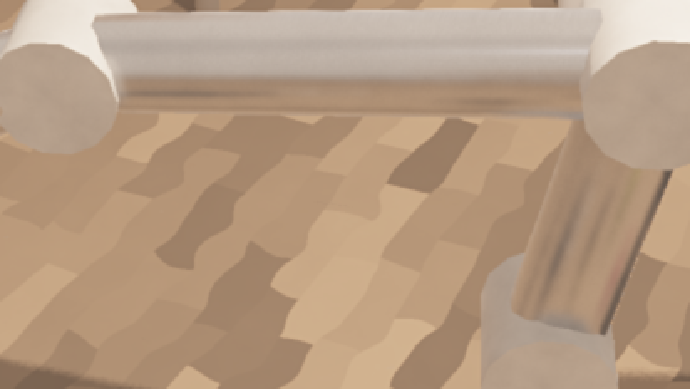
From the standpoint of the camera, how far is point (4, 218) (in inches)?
56.45

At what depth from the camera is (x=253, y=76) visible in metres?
0.975

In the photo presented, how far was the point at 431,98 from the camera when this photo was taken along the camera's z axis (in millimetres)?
949

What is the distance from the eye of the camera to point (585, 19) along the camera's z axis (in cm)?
92.3

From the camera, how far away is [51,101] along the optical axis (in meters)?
1.010

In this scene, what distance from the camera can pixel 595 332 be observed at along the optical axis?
3.351ft

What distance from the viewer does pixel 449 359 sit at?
1287mm

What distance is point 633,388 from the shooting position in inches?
49.76
